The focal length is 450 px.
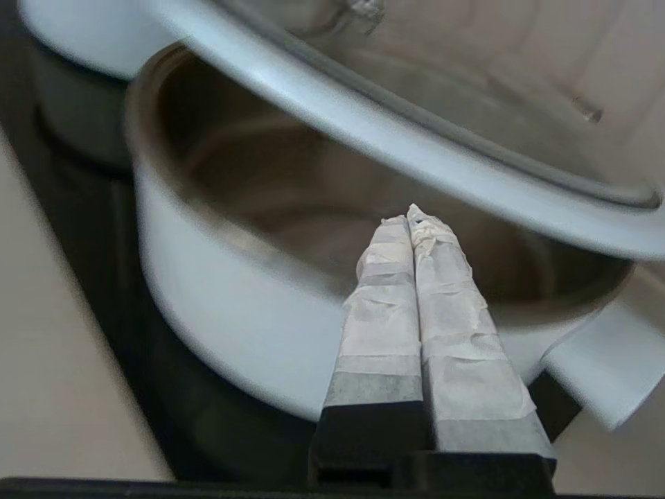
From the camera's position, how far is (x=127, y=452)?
0.225m

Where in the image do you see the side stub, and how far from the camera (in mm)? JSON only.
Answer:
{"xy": [612, 364], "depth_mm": 205}

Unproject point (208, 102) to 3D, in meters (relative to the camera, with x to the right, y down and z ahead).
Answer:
(-0.093, -0.111, 0.347)

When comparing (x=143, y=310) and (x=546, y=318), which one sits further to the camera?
(x=143, y=310)

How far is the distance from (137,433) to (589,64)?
0.481 meters

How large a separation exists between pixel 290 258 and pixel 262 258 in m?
0.012

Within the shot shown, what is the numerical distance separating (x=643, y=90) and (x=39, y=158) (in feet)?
1.683

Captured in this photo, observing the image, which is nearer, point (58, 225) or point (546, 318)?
point (546, 318)

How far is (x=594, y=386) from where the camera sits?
204 mm

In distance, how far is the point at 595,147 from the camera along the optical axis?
307 millimetres

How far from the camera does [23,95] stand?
0.418 metres

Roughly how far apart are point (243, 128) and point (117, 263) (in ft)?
0.509

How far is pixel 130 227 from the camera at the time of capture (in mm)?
329

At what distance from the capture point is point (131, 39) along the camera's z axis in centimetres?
43.8

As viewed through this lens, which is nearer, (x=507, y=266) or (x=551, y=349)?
(x=551, y=349)

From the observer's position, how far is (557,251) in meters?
0.289

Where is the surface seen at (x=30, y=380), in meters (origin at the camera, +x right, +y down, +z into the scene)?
(-0.153, 0.067, 0.241)

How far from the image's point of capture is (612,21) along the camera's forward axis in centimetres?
39.1
